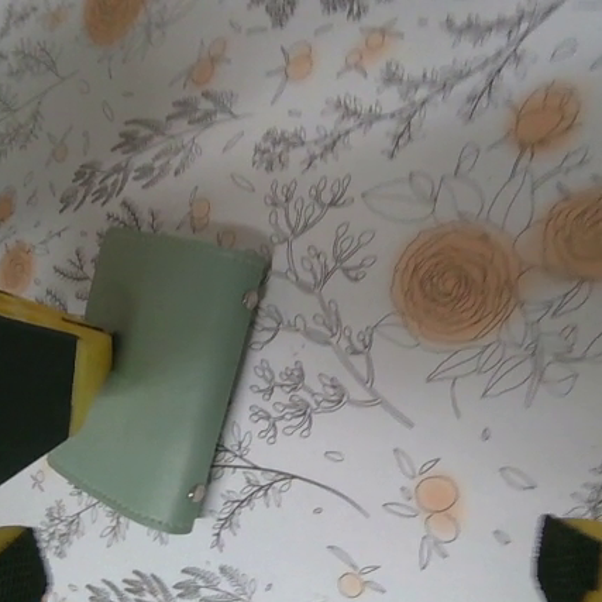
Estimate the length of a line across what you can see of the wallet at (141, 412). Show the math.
Real size ≈ 10.7 cm
Edges: (115, 511), (188, 240)
Size in pixels = √((188 − 115)² + (511 − 240)²) = 281 px
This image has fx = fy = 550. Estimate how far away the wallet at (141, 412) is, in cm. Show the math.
Depth = focal length × real size ÷ size in pixels = 550 × 10.7 ÷ 281 = 20.9 cm
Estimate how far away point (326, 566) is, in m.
0.184
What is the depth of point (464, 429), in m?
0.166
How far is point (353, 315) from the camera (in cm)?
18.8
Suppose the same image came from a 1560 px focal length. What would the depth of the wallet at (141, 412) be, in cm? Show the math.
Depth = focal length × real size ÷ size in pixels = 1560 × 10.7 ÷ 281 = 59.4 cm
